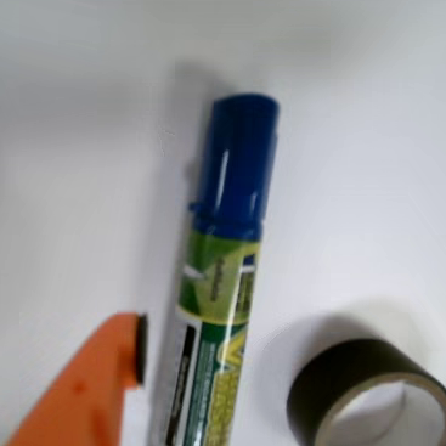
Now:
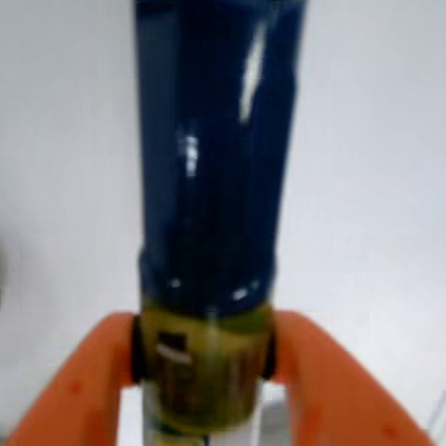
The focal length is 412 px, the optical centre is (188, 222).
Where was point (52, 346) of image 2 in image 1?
[24, 323]
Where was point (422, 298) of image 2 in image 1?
out of view
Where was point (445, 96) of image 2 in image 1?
out of view
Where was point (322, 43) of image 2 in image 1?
out of view
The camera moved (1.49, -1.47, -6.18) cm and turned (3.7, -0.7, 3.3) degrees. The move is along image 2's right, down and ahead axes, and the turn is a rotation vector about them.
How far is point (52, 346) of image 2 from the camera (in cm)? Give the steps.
In image 1: (24, 323)
Lens distortion: small
Without the rotation = (24, 323) rotated by (-3.7, 0.7, -3.3) degrees = (34, 360)
Shift in x = 34 - 52 = -18 px
Pixels from centre = 34 - 188 = -154 px
Depth = (focal length · move right - pixels from centre · move ahead) / shift = (412 · 1.49 - (-154) · (-6.18)) / (-18) = (613.88 - 951.72) / (-18) = -337.84 / (-18) = 18.8 cm
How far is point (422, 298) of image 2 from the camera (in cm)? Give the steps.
In image 1: out of view, so can't triangulate
Depth ≈ 20.6 cm
